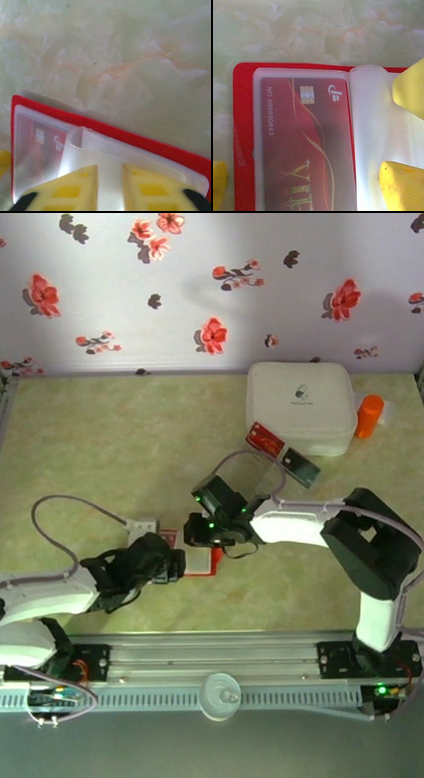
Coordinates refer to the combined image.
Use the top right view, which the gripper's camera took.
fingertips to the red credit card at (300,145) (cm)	0.8
